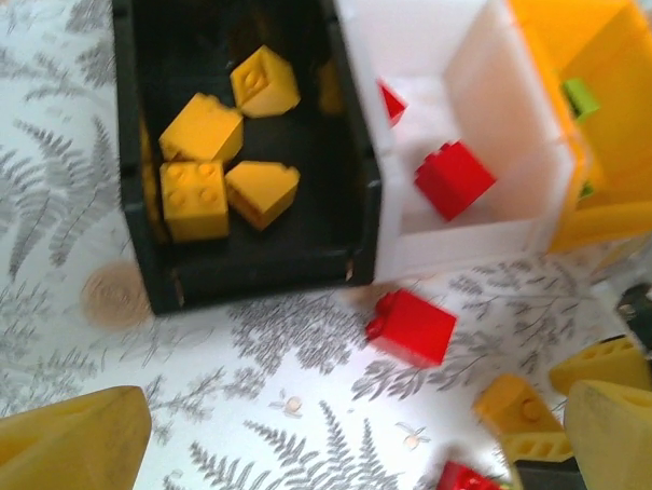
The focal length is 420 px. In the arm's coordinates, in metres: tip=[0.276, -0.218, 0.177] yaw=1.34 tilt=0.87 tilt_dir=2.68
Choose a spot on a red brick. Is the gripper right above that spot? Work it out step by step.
Red brick: pixel (410, 327)
Going straight down, the gripper lands at: (283, 414)
Offset right in the picture ~ 0.065 m
Offset up in the picture ~ 0.045 m
Picture right, in the arm's axes = (cos(yaw), sin(yaw)) = (cos(1.34), sin(1.34)) = (0.229, 0.973)
Picture up, in the arm's axes = (-sin(yaw), cos(yaw)) = (-0.973, 0.229)
Move = offset right * picture right + offset up * picture up = 0.065 * (0.229, 0.973) + 0.045 * (-0.973, 0.229) = (-0.029, 0.074) m
Target = tip + move = (0.276, -0.218) + (-0.029, 0.074) = (0.247, -0.144) m
Length of the move = sqrt((-0.029)**2 + 0.074**2) = 0.079 m
Lined up (within 0.02 m)? 0.079 >= 0.02, so no
